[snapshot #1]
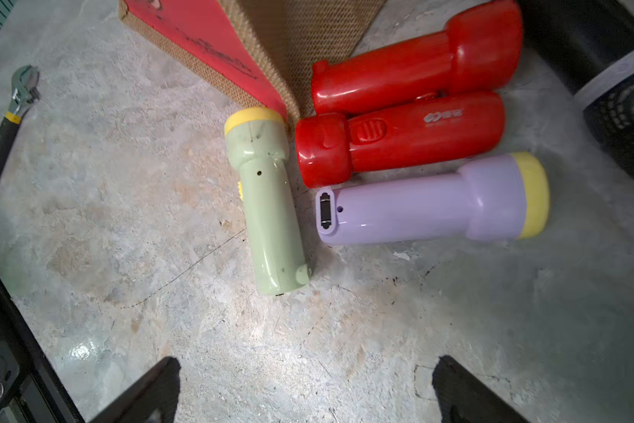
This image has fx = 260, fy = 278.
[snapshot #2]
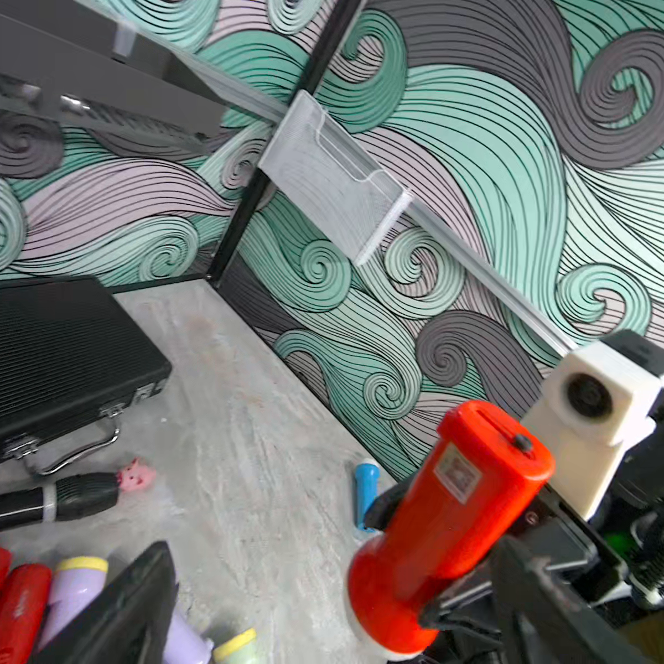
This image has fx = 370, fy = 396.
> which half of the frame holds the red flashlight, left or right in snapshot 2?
right
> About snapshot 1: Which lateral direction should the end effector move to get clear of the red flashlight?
left
